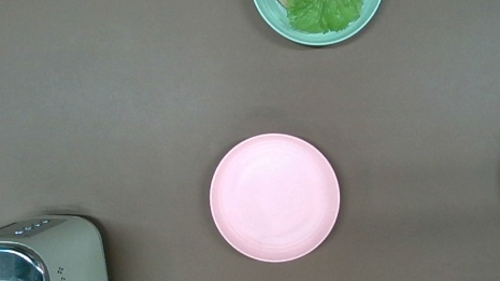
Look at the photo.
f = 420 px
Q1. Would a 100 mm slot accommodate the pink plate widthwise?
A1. No

